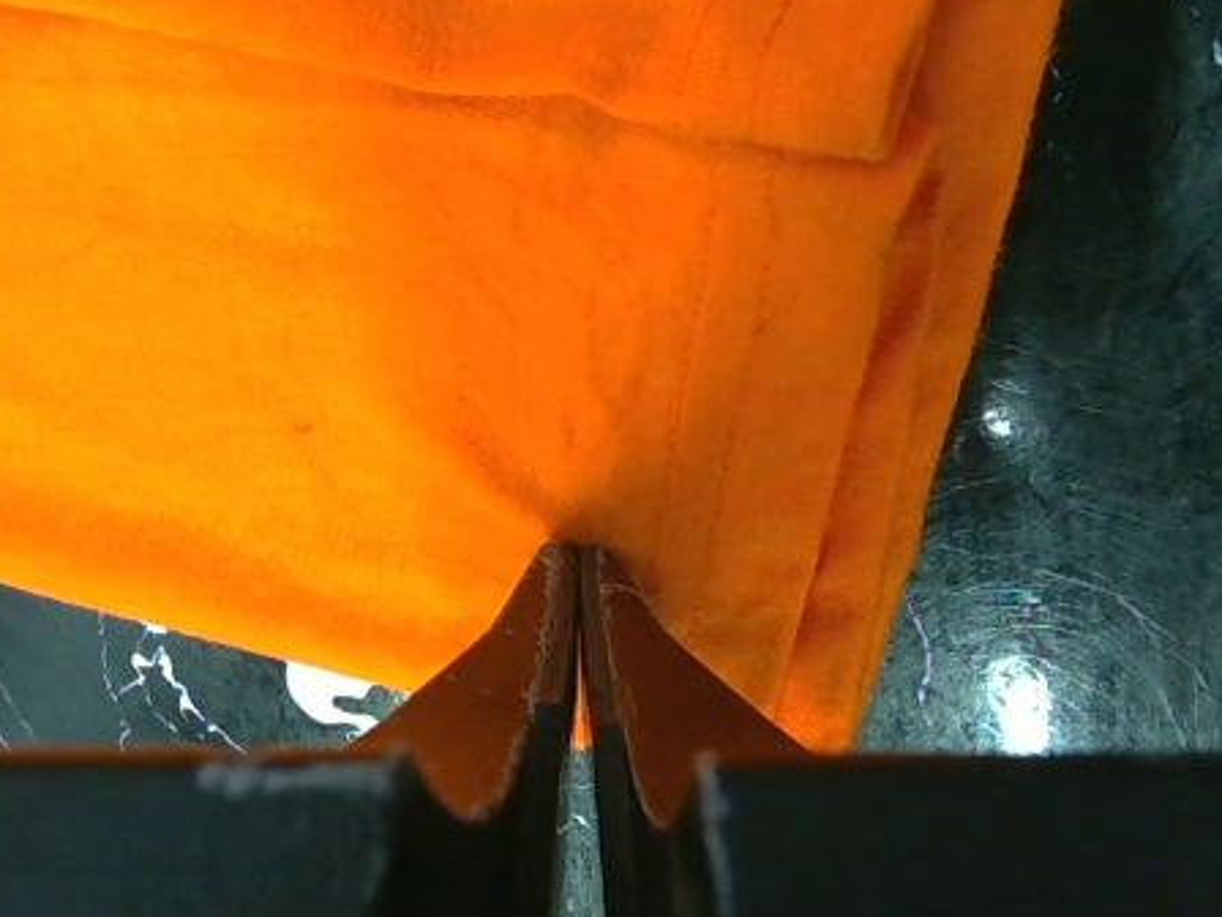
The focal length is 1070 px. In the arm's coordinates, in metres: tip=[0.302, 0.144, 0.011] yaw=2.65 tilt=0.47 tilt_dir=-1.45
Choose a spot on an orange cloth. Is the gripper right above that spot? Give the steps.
Orange cloth: pixel (279, 197)
Spot straight below the gripper: (576, 573)
Gap right in the picture: about -0.039 m
Gap up in the picture: about 0.050 m
Picture right, in the arm's axes = (cos(yaw), sin(yaw)) = (cos(2.65), sin(2.65)) = (-0.882, 0.472)
Picture up, in the arm's axes = (-sin(yaw), cos(yaw)) = (-0.472, -0.882)
Move = gap right * picture right + gap up * picture up = -0.039 * (-0.882, 0.472) + 0.050 * (-0.472, -0.882) = (0.011, -0.063) m
Goal = tip + move = (0.302, 0.144) + (0.011, -0.063) = (0.313, 0.081) m
Distance to move = sqrt(0.011^2 + (-0.063)^2) = 0.064 m
Lined up (within 0.02 m)? 0.064 >= 0.02, so no
